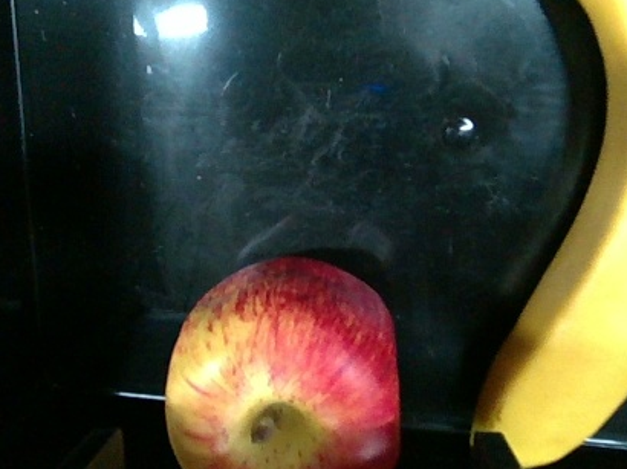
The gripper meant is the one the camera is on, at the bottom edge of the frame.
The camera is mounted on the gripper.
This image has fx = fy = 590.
[INFO] L/R offset from the gripper to the apple at (x=280, y=393): 3 mm to the left
